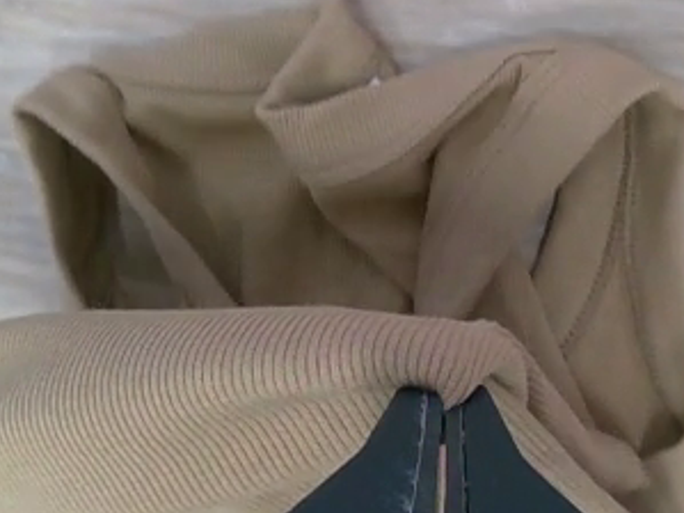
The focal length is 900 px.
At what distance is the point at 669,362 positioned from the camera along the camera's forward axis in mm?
252

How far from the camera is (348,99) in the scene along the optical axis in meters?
0.269

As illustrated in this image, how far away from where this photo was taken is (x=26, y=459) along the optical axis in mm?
179

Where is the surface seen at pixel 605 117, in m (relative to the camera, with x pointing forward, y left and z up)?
(0.247, -0.074, 0.039)

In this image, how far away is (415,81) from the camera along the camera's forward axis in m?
0.264

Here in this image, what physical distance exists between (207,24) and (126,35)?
0.029 metres

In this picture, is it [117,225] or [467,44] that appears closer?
[467,44]

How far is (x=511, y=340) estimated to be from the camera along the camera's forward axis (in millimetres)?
141

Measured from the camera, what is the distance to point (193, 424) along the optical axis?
0.158 metres

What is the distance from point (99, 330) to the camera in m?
0.177

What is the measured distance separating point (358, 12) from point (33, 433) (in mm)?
160

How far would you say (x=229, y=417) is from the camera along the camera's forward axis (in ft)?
0.507

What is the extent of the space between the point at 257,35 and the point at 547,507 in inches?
8.84

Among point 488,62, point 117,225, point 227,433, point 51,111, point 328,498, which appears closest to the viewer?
point 328,498

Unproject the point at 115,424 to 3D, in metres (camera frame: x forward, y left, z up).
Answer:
(0.164, 0.040, -0.030)

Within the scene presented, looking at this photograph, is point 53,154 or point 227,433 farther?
point 53,154

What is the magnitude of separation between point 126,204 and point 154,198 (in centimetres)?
1.6

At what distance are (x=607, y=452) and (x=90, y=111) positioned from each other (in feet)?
0.624

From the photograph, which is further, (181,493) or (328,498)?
(181,493)

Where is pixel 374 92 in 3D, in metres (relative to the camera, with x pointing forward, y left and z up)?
(0.267, -0.010, 0.048)

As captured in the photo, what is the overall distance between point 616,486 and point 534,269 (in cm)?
6.9

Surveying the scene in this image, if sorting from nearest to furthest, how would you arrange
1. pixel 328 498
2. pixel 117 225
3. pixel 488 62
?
pixel 328 498 < pixel 488 62 < pixel 117 225

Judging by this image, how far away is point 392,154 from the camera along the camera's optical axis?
0.266 metres
